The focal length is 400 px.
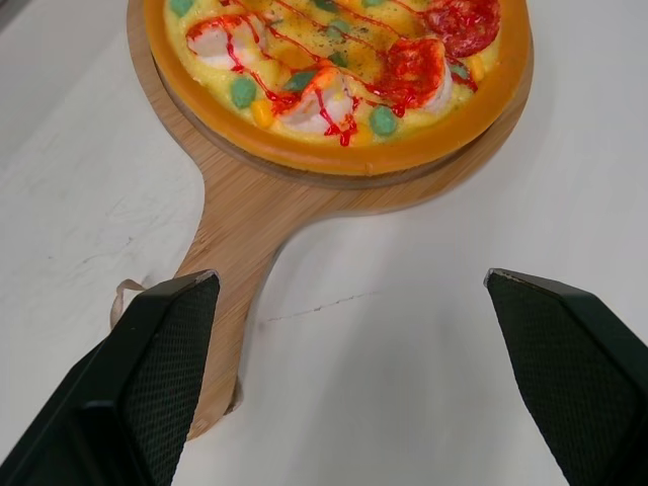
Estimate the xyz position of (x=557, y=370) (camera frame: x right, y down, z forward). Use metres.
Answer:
(0.045, 0.024, 0.076)

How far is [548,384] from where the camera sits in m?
0.079

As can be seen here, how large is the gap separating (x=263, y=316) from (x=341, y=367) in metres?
0.037

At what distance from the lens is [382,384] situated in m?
0.155

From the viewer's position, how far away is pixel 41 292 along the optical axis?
0.506 feet

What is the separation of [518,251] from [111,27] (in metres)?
0.216

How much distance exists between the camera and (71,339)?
15.1cm

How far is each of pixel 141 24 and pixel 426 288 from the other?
0.173 meters

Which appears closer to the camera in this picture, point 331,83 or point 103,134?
point 331,83

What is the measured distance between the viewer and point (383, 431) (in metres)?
0.151

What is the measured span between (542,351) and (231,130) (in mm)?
125

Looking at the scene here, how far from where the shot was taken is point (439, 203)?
7.02 inches

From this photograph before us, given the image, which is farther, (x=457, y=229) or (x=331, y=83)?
(x=457, y=229)

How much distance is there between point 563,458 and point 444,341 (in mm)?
87

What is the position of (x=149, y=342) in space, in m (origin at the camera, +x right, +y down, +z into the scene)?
(-0.028, 0.016, 0.064)

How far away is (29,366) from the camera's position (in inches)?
5.80

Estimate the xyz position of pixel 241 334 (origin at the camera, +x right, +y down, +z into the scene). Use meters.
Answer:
(-0.031, 0.034, 0.148)

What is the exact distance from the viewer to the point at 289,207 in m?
0.161

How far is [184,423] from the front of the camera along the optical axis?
7.8 cm

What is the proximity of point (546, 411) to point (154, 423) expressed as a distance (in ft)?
0.245
